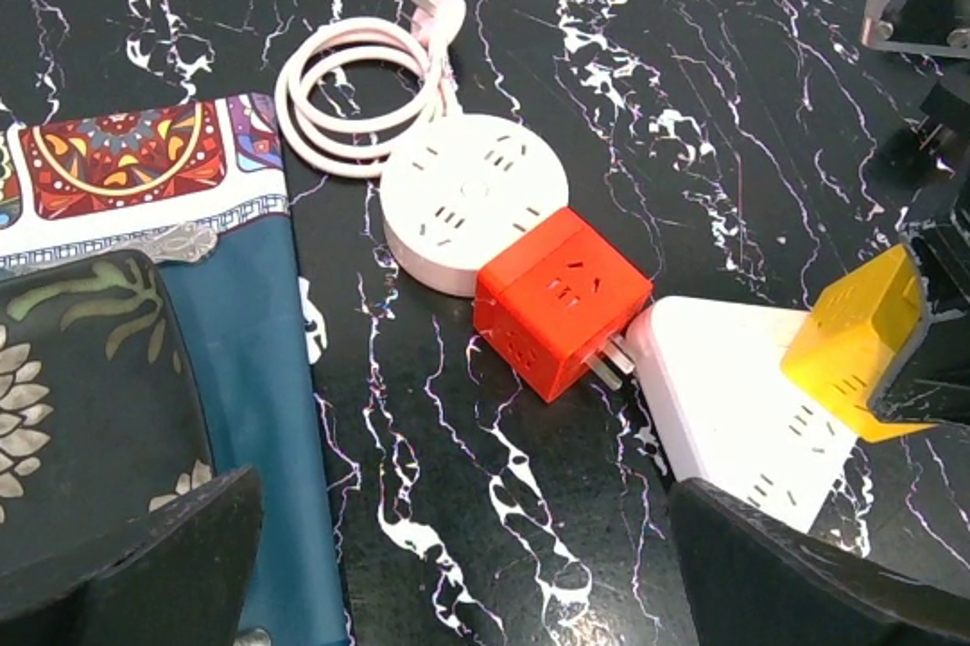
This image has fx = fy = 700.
Depth reading at the red cube plug near (558, 291), in centimetres?
about 31.6 centimeters
Sideways move to line up with the red cube plug near (558, 291), please. Use centimetres.
3.7 centimeters right
What distance lies between the yellow cube socket adapter near (865, 316) and the tips of the gripper, in centimetres?
about 21.5 centimeters
